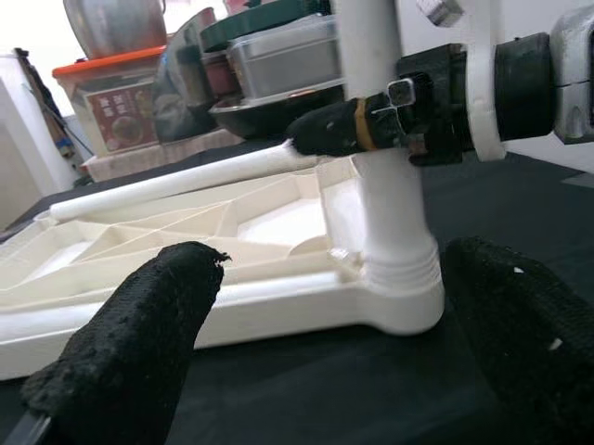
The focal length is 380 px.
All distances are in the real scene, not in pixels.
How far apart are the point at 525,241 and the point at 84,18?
110.9 cm

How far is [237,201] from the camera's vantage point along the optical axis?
16.60 inches

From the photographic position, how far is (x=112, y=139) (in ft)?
3.405

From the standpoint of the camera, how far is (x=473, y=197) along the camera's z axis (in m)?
0.368

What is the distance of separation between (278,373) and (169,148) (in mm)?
947

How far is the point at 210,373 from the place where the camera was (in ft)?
0.765

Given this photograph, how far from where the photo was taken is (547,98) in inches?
5.81

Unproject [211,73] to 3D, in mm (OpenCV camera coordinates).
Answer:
(-256, -426, 1055)

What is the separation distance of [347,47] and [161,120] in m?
0.954

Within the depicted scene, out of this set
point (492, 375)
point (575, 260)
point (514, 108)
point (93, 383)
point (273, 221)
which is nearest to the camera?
point (93, 383)

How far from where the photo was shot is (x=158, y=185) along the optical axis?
1.440 ft

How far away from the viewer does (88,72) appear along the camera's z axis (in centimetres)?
97.2

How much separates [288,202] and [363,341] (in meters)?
0.247

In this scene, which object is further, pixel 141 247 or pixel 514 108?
pixel 141 247

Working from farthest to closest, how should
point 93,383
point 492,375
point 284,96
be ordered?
point 284,96 → point 492,375 → point 93,383

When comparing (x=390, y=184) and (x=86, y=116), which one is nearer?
(x=390, y=184)

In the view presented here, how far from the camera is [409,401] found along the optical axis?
0.189 metres

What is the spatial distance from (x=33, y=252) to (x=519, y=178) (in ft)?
1.741

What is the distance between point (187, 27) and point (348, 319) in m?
1.022

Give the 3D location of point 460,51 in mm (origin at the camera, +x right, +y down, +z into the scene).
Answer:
(71, -77, 165)

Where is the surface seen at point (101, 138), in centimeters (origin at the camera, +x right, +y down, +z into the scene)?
(-55.7, -23.8, 103.4)

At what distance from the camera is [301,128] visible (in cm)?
20.8
